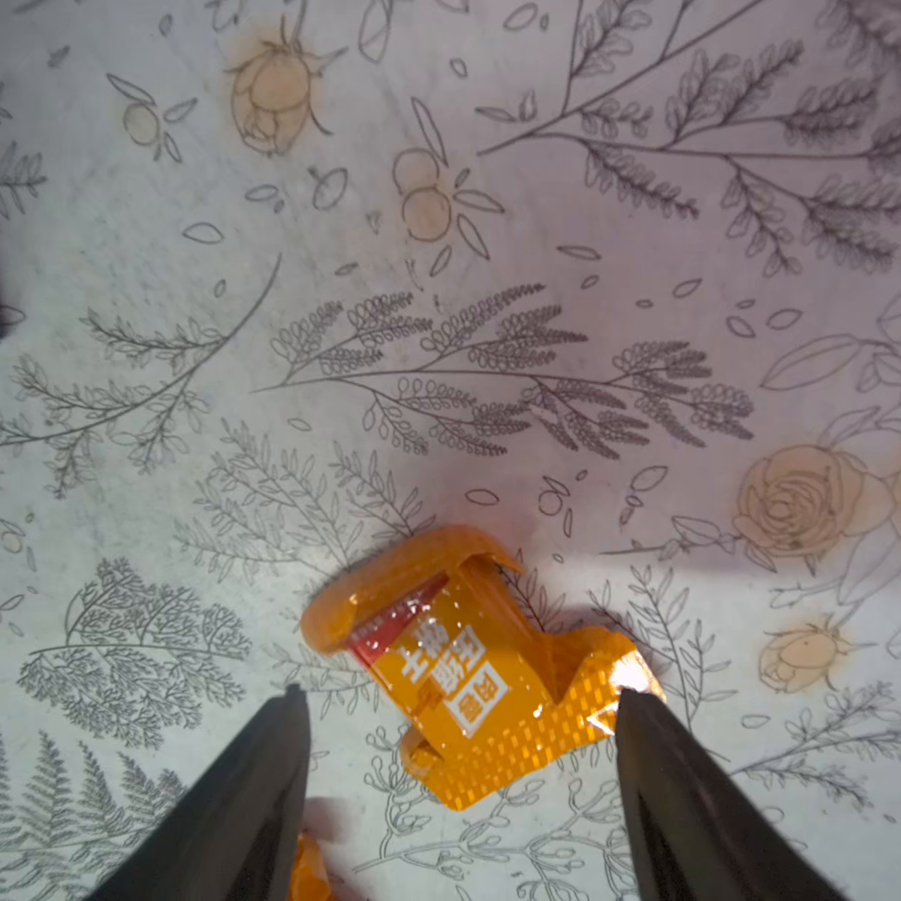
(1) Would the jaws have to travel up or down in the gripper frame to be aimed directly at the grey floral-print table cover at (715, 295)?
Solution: Move up.
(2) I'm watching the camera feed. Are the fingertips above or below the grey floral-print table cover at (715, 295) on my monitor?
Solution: The fingertips appear below the grey floral-print table cover at (715, 295) in the image.
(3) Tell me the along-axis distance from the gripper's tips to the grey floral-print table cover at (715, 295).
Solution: Estimated 1.9 inches.
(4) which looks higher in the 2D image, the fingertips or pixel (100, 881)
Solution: In the 2D image, the fingertips appear higher than pixel (100, 881).
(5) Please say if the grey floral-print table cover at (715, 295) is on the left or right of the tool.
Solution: Easy: right.
